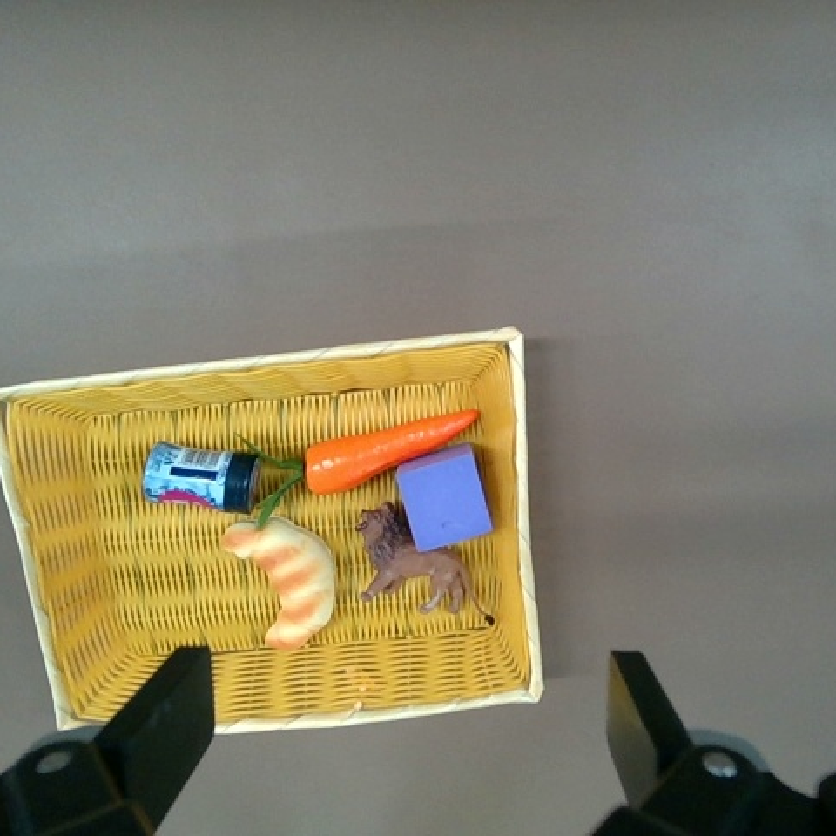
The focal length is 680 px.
Depth-wise, along the approach, the brown lion figurine near column 411, row 563 lies in front of the fingers by 35.9 cm.
